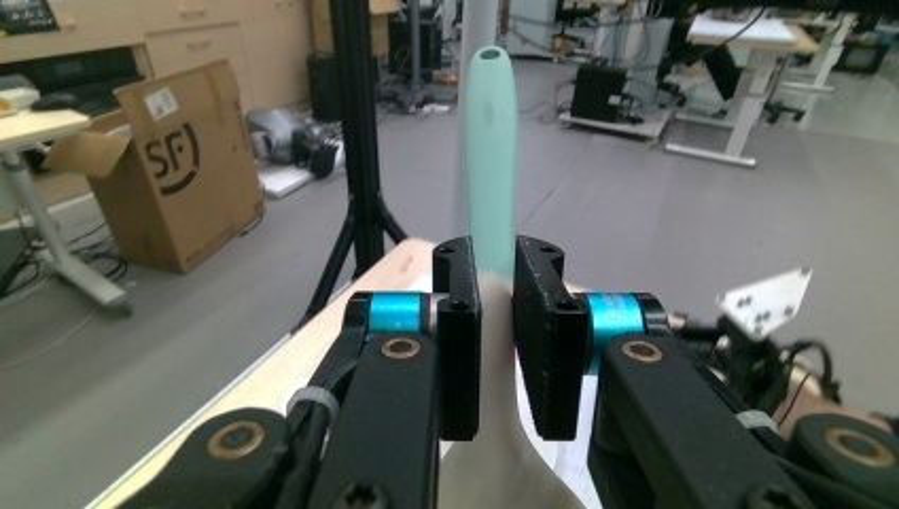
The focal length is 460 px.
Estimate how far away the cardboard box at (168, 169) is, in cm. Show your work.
Real size: about 63.2 cm
Edge pixels: (106, 221), (240, 110)
Size in pixels = sqrt((240 - 106)^2 + (221 - 110)^2) = 174 px
Depth = focal length * real size / size in pixels = 460 * 63.2 / 174 = 167.1 cm
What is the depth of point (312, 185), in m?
2.394
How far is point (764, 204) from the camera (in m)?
2.339
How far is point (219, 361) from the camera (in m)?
1.347
